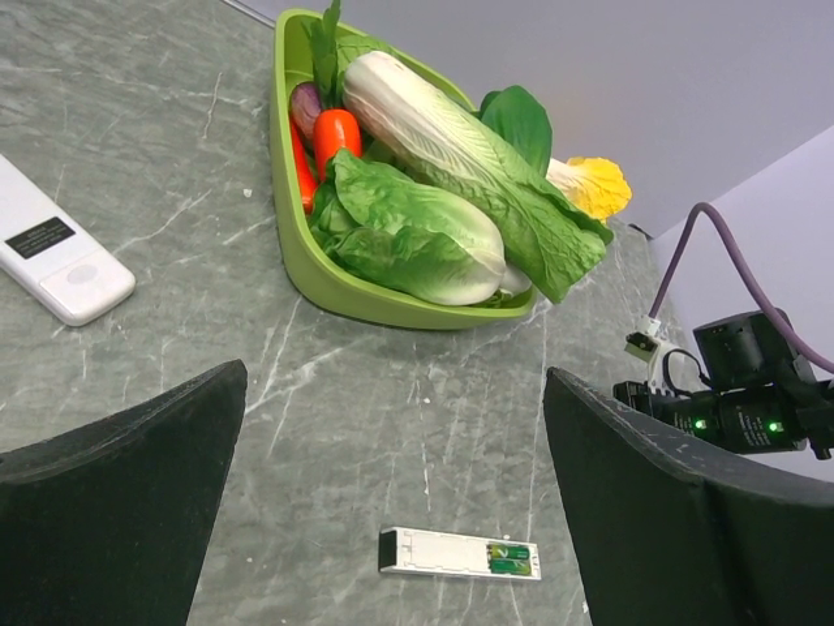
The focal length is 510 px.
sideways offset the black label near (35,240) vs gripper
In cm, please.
24.7 centimeters to the left

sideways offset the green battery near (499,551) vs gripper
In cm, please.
7.5 centimeters to the right

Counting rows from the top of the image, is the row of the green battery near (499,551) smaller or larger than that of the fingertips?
larger

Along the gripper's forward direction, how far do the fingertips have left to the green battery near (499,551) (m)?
0.037 meters

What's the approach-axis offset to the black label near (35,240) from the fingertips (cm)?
16.5 centimeters

